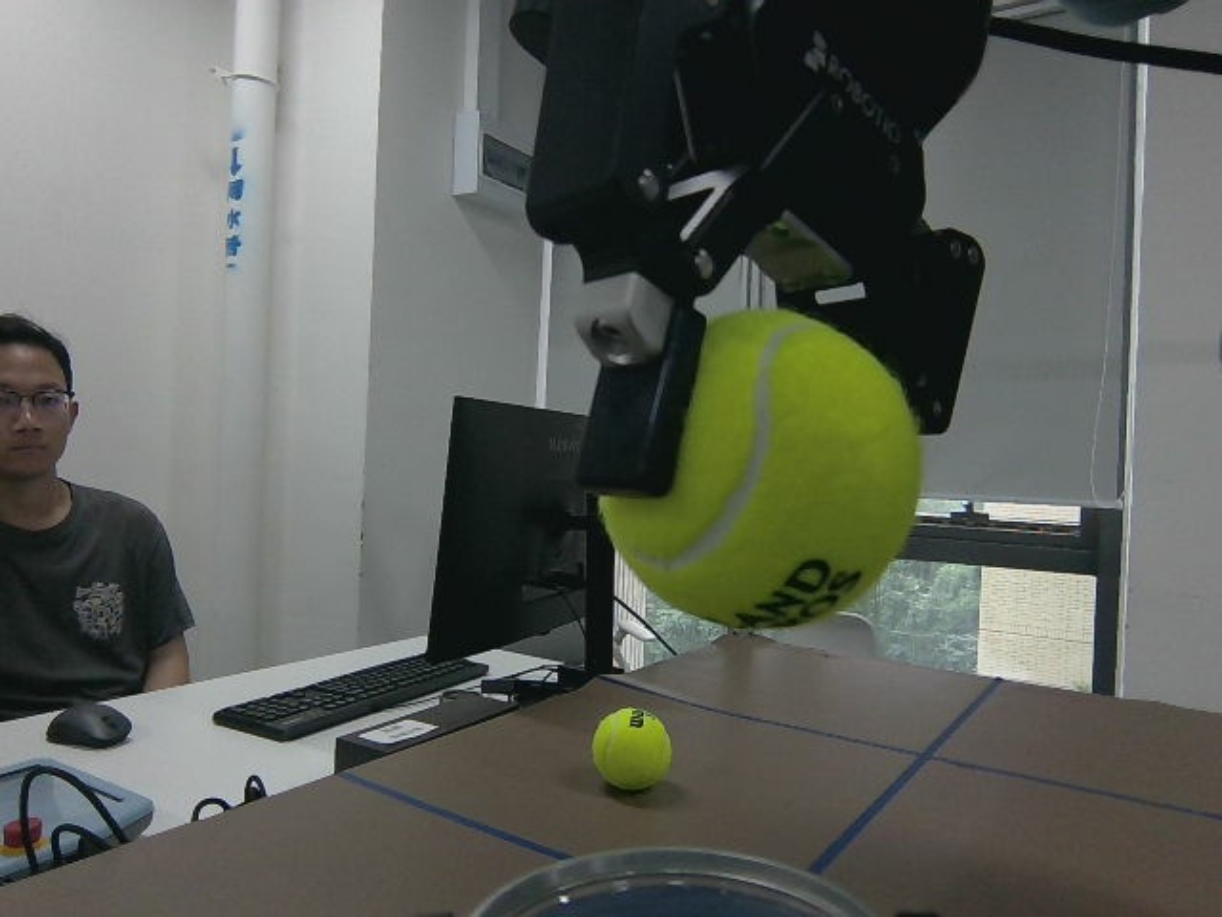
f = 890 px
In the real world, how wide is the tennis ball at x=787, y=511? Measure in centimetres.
I'd estimate 5 centimetres.
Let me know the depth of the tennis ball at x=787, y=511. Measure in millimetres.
Approximately 177 millimetres.
